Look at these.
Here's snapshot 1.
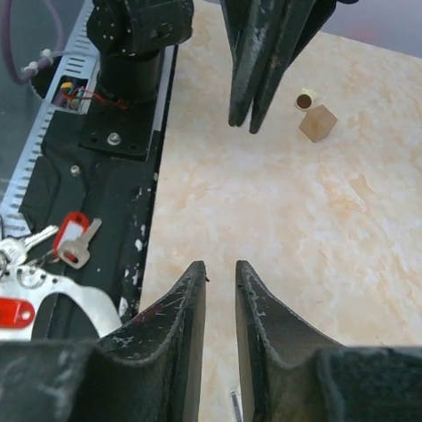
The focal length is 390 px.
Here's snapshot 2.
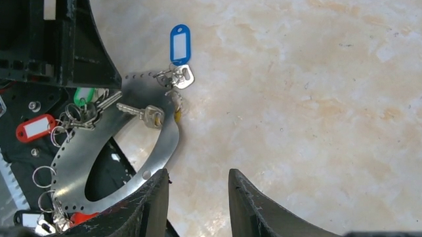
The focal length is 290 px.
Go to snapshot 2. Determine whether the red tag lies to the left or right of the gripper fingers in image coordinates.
Left
